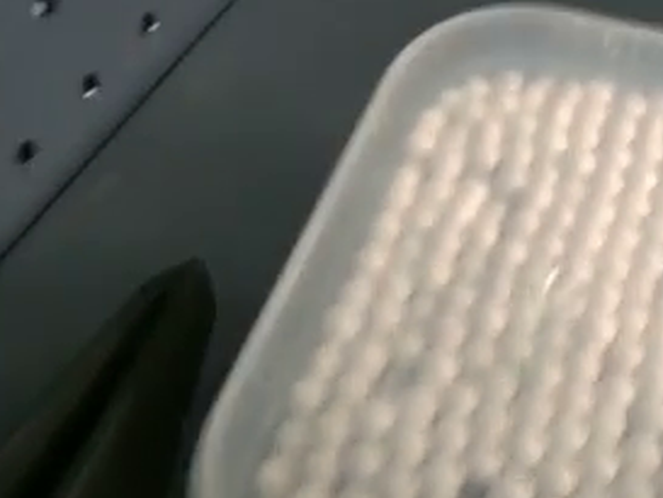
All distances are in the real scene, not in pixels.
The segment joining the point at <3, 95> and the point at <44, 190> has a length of 2.5 cm.
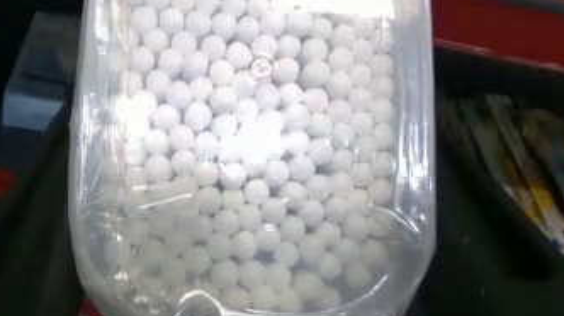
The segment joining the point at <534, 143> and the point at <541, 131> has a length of 3.2 cm.
